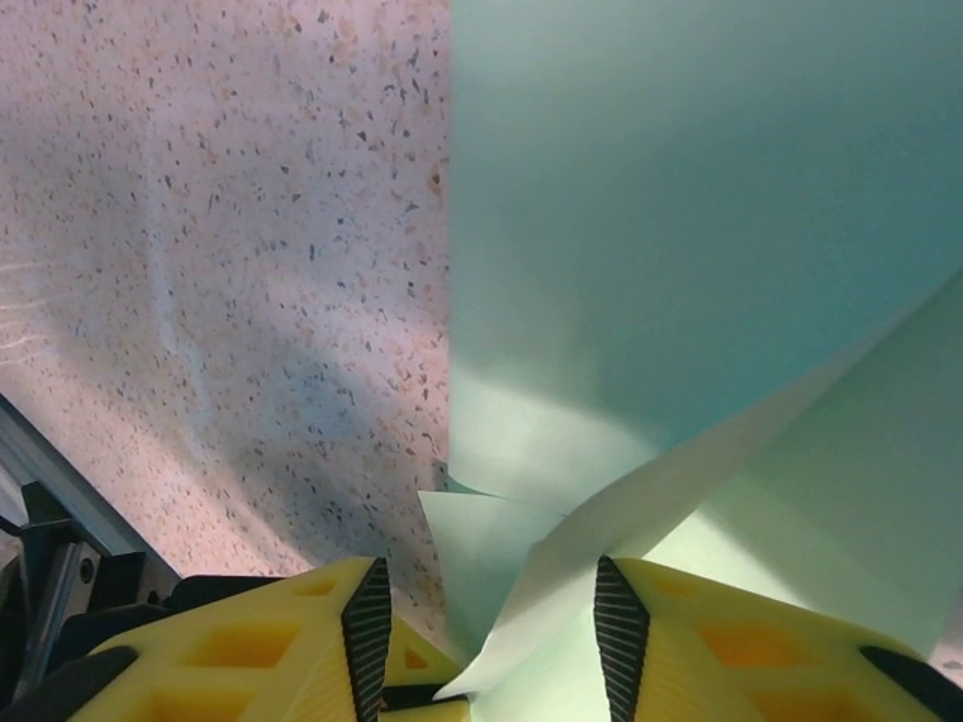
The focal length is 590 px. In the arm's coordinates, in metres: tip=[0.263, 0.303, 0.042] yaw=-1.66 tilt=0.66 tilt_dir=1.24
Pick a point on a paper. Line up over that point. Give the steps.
Paper: at (634, 512)
Spot straight below the gripper: (551, 533)
Gap right in the picture: about 0.013 m
Gap up in the picture: about 0.006 m
Picture right, in the arm's axes = (cos(yaw), sin(yaw)) = (cos(-1.66), sin(-1.66)) = (-0.089, -0.996)
Picture up, in the arm's axes = (-sin(yaw), cos(yaw)) = (0.996, -0.089)
Move = gap right * picture right + gap up * picture up = 0.013 * (-0.089, -0.996) + 0.006 * (0.996, -0.089) = (0.005, -0.013) m
Goal = tip + move = (0.263, 0.303) + (0.005, -0.013) = (0.268, 0.290) m
Distance to move = sqrt(0.005^2 + (-0.013)^2) = 0.014 m
Lined up already (within 0.02 m)? 0.014 < 0.02, so yes
